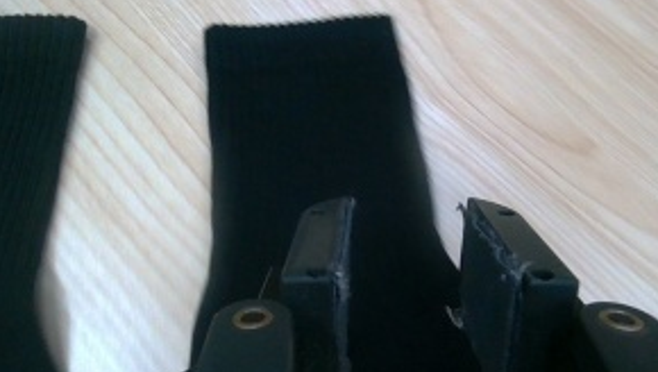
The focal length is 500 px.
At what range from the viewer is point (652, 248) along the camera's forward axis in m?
0.166

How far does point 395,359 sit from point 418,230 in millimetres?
44

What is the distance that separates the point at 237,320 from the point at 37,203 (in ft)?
0.413

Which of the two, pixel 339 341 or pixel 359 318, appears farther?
pixel 359 318

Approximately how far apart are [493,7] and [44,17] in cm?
17.2

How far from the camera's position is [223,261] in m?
0.160

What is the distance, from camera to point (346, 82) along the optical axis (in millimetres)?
187

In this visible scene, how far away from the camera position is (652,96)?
191 mm

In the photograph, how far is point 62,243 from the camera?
0.162 metres

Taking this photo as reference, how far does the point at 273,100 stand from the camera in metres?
0.184

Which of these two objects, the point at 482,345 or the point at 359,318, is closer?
the point at 482,345

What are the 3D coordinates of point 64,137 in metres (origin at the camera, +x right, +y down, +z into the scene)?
(-0.091, -0.017, 0.176)

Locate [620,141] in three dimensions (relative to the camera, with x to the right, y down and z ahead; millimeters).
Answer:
(111, -17, 183)

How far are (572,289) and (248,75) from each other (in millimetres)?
146

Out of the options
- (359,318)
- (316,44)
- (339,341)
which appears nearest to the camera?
(339,341)

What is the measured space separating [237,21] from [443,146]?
0.306ft

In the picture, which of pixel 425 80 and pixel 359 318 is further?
pixel 425 80

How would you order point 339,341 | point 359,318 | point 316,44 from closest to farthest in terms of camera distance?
point 339,341 < point 359,318 < point 316,44

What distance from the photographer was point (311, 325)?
7.4 cm

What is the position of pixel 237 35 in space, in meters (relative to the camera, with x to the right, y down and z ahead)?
(-0.035, -0.057, 0.195)

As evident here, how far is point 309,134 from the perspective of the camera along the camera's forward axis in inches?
7.05

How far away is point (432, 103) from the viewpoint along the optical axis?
7.35 inches
